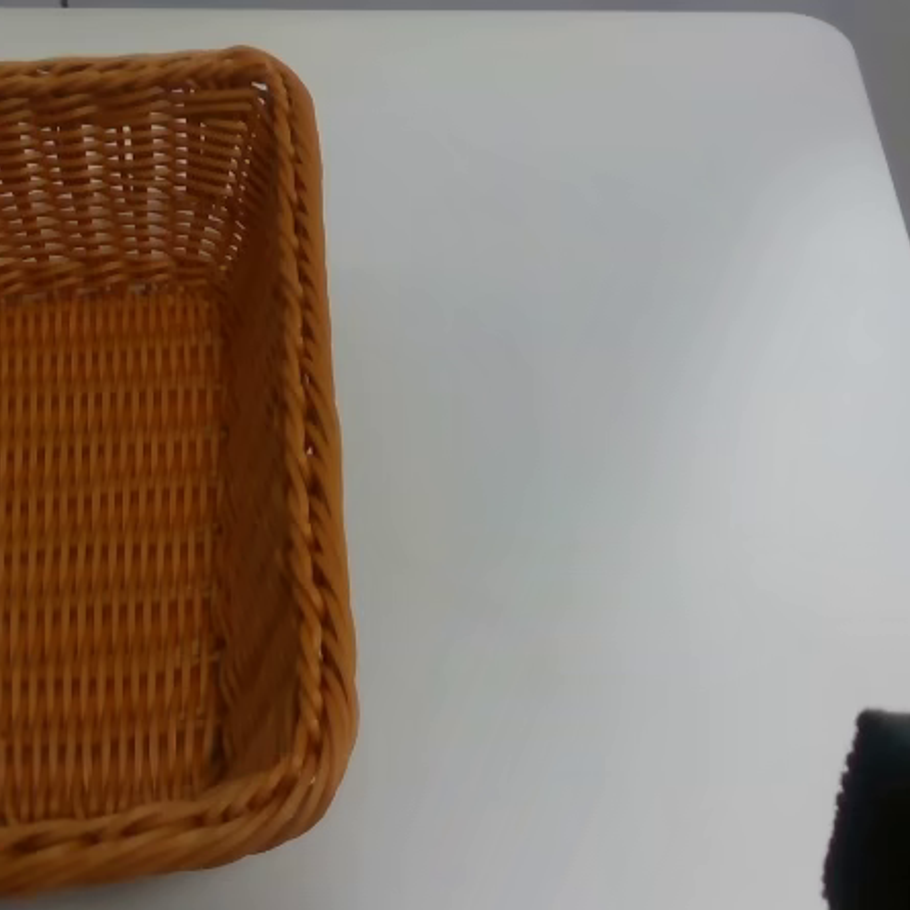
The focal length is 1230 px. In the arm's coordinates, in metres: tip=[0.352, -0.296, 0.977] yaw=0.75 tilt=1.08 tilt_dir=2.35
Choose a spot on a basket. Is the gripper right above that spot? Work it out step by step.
Basket: at (309, 410)
Going straight down, the gripper lands: below the picture
Offset right in the picture ≈ -0.008 m
Offset up in the picture ≈ 0.173 m
Picture right, in the arm's axes = (cos(yaw), sin(yaw)) = (cos(0.75), sin(0.75)) = (0.732, 0.682)
Picture up, in the arm's axes = (-sin(yaw), cos(yaw)) = (-0.682, 0.732)
Move = offset right · picture right + offset up · picture up = -0.008 · (0.732, 0.682) + 0.173 · (-0.682, 0.732) = (-0.124, 0.121) m
New position = tip + move = (0.352, -0.296) + (-0.124, 0.121) = (0.228, -0.175) m
Length of the move = √((-0.124)² + 0.121²) = 0.173 m
Lined up (within 0.02 m)? 0.173 ≥ 0.02, so no
